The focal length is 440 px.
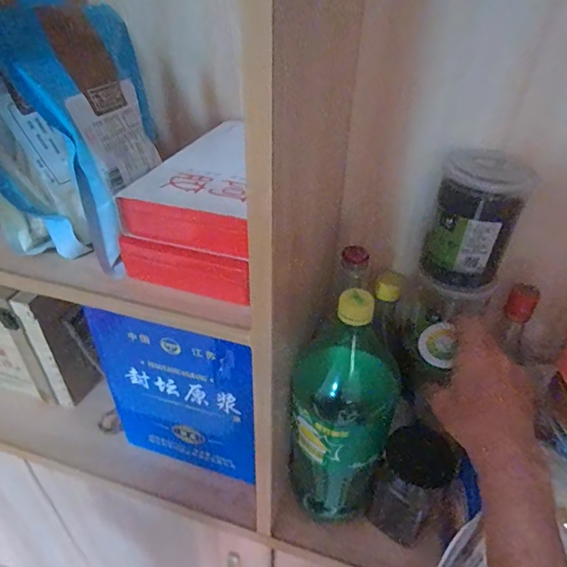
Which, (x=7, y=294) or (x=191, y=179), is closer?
(x=191, y=179)

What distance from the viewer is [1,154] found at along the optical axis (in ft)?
1.121

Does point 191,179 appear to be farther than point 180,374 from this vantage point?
No

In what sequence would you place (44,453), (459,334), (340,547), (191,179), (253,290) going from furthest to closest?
(44,453), (340,547), (459,334), (191,179), (253,290)

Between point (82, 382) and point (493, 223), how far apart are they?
0.613 m

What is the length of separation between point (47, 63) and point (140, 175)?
102 millimetres

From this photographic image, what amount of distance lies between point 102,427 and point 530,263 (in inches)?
23.98

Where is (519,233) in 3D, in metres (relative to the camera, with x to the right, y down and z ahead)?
(0.267, -0.056, 0.492)

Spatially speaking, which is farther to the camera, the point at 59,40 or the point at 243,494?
the point at 243,494

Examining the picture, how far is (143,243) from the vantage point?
36.7 centimetres

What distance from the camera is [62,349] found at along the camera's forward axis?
2.045 feet

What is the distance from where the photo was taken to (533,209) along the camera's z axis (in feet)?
1.566

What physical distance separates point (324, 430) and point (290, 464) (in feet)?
0.369

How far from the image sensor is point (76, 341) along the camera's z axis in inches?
24.58

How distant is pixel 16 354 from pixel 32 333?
6.7 cm

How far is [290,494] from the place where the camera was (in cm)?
50.9

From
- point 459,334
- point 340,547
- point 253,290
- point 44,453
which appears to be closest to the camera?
point 253,290

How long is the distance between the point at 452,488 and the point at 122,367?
39.8cm

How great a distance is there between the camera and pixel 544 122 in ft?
1.433

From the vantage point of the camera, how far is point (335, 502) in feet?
1.626

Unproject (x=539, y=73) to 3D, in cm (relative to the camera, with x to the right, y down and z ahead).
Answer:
(24.7, -20.2, 42.0)

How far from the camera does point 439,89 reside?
17.93 inches

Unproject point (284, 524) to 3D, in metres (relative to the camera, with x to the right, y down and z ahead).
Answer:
(0.002, 0.287, 0.518)
